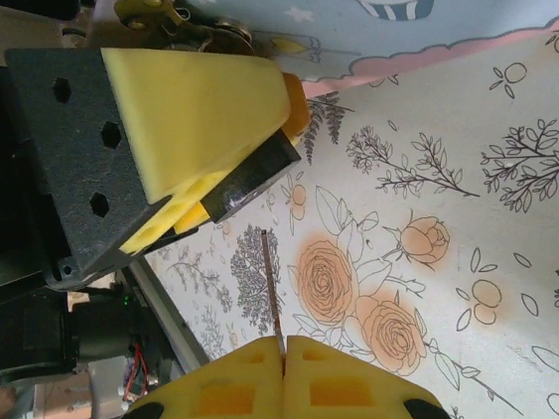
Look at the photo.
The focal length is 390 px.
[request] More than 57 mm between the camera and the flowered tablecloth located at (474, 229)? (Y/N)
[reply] Y
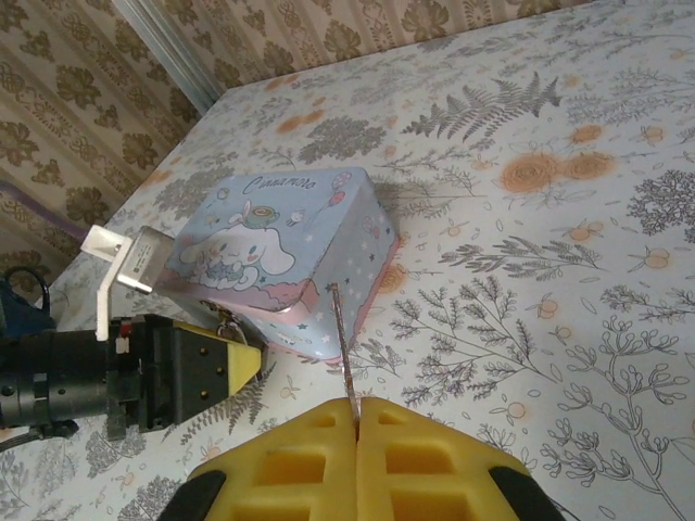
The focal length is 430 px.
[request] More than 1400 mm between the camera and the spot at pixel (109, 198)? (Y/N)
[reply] N
